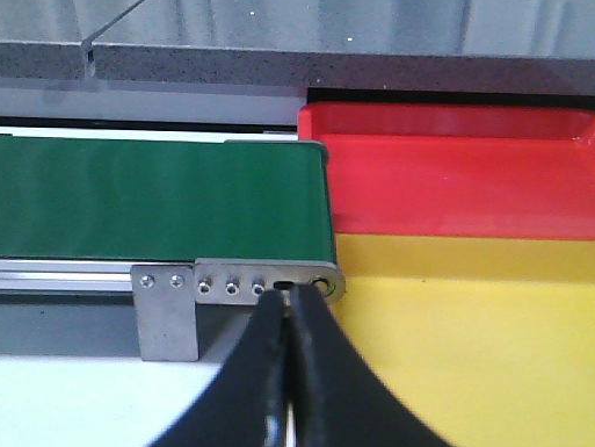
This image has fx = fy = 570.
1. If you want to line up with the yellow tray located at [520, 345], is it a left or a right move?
Right
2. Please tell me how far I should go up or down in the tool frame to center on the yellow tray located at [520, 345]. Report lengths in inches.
Down: 5.8 in
